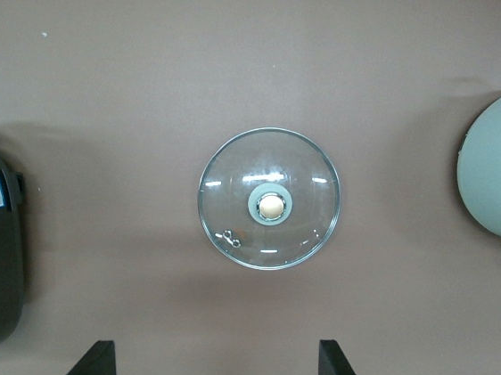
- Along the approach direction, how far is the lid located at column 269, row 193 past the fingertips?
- around 40.8 cm
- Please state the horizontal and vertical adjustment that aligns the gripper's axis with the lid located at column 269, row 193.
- right: 5.8 cm, then up: 6.6 cm
